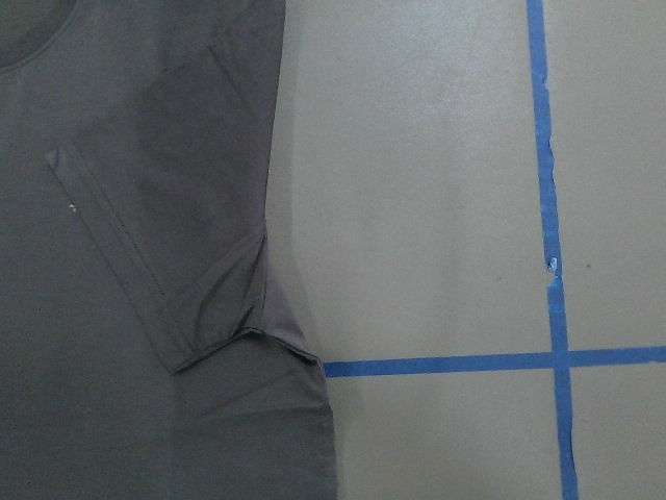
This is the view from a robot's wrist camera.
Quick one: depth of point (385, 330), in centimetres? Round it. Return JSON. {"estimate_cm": 31}
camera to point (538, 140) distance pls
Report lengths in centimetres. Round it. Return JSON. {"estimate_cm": 31}
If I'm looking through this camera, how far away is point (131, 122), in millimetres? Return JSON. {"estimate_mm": 333}
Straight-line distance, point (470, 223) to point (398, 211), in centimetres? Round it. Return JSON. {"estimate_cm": 5}
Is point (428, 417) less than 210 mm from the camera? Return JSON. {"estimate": false}
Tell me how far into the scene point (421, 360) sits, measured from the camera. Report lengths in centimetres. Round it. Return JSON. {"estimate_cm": 31}
